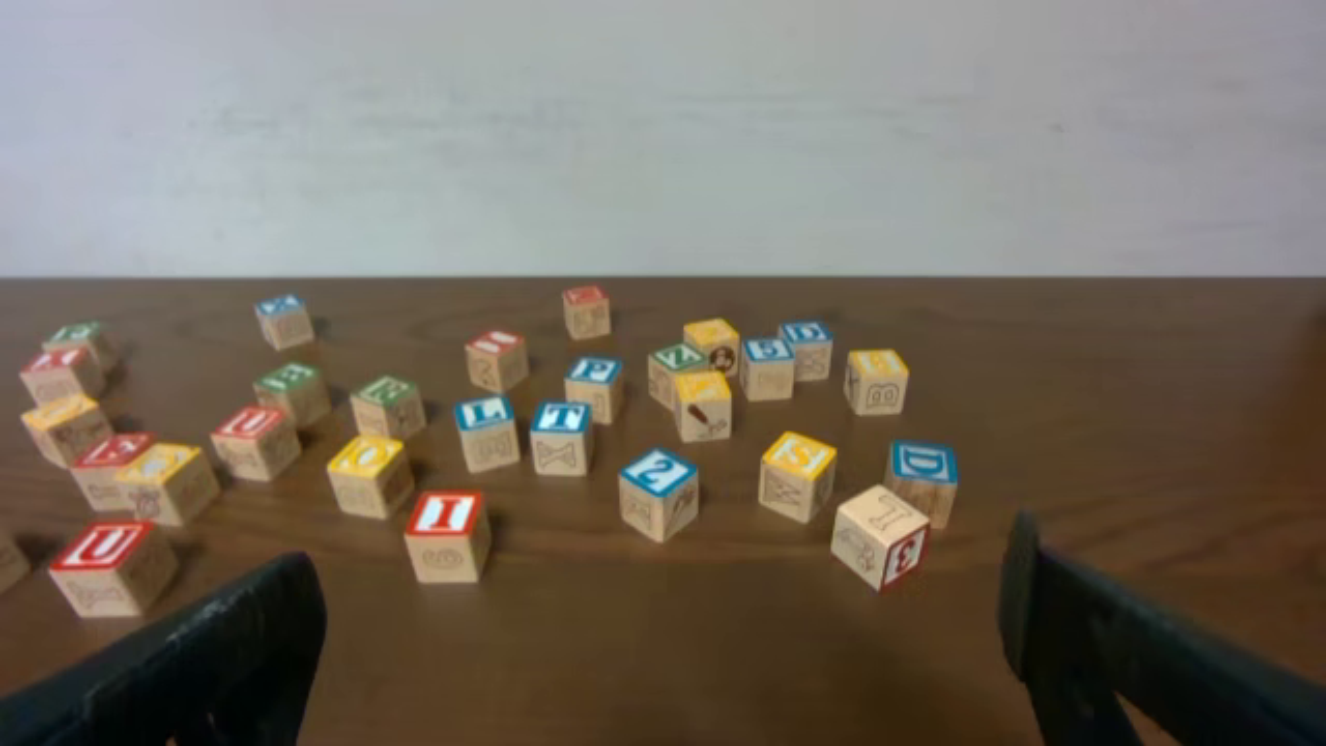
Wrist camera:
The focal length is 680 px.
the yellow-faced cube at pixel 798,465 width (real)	3.8 cm
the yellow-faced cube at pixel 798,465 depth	34.1 cm
